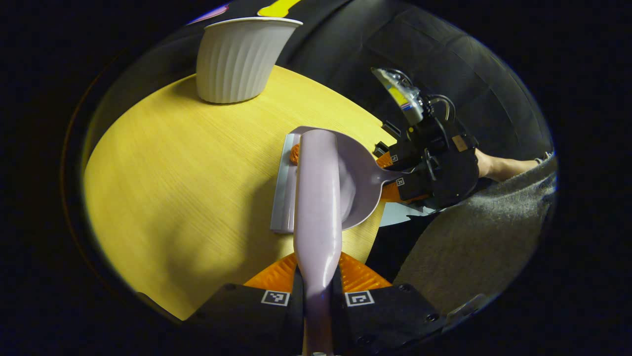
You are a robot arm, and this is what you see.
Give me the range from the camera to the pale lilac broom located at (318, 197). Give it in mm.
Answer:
The camera is 119 mm from the pale lilac broom located at (318, 197).
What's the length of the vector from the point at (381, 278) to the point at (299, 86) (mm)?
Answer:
They're about 489 mm apart.
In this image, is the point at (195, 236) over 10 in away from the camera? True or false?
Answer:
False
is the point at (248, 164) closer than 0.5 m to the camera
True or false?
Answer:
True
